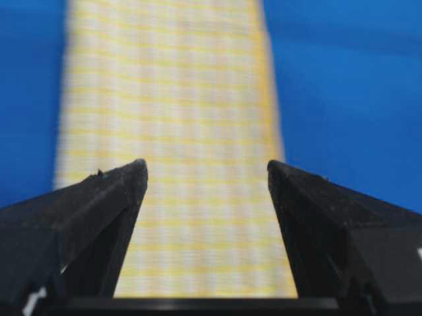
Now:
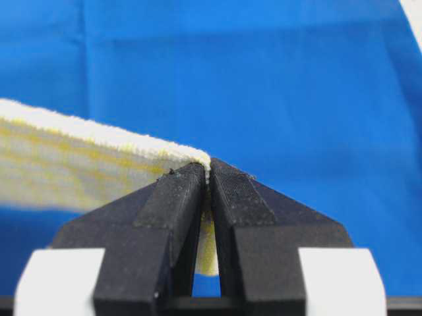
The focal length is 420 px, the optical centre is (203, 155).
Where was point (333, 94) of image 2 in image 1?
out of view
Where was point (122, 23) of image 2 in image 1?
out of view
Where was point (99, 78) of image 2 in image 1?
out of view
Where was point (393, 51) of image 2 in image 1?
out of view
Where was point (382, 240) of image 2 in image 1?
out of view
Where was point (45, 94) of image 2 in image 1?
out of view
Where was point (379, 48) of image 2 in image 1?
out of view
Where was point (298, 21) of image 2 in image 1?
out of view
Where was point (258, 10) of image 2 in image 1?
out of view
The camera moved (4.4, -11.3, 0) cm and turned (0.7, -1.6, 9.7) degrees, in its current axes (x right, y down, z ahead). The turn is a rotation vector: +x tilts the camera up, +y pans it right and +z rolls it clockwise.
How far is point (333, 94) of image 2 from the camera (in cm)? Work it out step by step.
Match in image 1: out of view, so can't triangulate
Depth ~ 34.9 cm
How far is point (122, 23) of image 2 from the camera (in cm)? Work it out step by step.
Match in image 1: out of view, so can't triangulate
Depth ~ 34.9 cm
